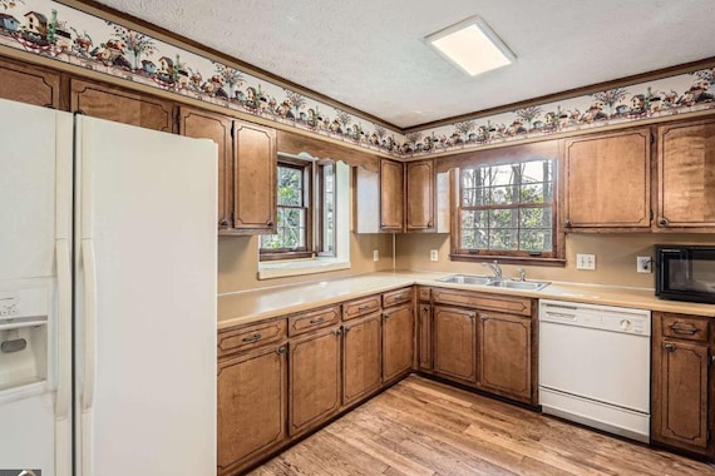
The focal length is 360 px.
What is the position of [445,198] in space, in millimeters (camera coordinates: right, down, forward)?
(920, -414, 3676)

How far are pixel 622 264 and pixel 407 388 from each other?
1.99 metres

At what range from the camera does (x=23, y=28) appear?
1.57 m

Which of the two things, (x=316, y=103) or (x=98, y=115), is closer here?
(x=98, y=115)

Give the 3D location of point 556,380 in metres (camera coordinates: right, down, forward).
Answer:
(1.43, 1.02, 2.57)

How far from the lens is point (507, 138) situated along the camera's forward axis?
3164mm

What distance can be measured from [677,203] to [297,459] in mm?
2954

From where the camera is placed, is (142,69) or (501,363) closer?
(142,69)

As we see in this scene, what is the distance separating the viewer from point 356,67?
241 cm

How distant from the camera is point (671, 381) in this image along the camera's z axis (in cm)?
216

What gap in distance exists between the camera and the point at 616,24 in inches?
73.7

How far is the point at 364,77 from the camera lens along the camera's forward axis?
2.57 metres

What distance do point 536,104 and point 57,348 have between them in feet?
11.2

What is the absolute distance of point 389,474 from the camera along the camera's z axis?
203cm

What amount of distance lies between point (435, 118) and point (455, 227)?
112 cm

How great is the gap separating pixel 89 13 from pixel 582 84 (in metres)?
3.19

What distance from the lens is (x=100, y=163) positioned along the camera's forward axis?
49.8 inches

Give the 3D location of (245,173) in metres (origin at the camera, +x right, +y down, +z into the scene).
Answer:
(-0.73, -0.42, 2.32)

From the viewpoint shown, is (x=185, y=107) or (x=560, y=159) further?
(x=560, y=159)

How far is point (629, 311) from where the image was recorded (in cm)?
229

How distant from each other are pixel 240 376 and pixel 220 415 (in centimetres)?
20

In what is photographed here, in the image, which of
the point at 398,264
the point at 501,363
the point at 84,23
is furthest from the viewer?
the point at 398,264

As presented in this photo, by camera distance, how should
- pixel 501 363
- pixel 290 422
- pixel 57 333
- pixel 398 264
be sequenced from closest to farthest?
pixel 57 333
pixel 290 422
pixel 501 363
pixel 398 264
